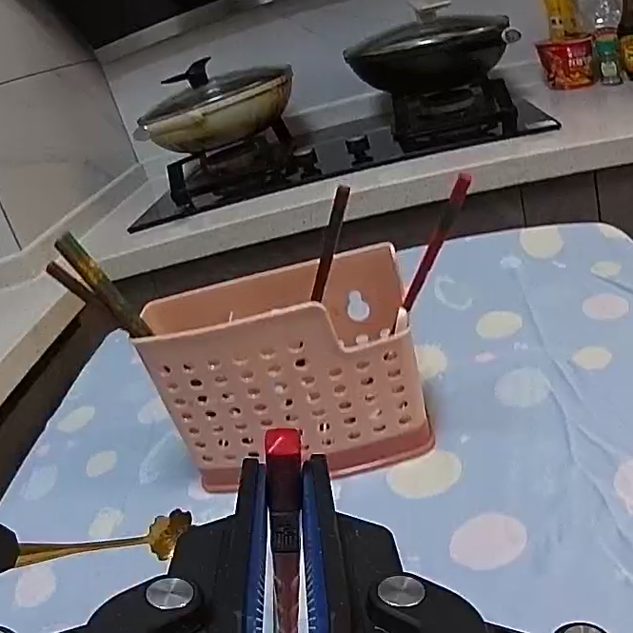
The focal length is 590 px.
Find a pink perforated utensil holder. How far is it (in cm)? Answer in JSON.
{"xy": [243, 356], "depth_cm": 38.6}
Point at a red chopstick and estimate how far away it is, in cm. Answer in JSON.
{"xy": [464, 180], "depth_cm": 31.2}
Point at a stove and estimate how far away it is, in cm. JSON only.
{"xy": [470, 115], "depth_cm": 96.8}
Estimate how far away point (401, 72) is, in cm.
94.3
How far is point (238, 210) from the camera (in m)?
0.914
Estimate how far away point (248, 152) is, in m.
1.123
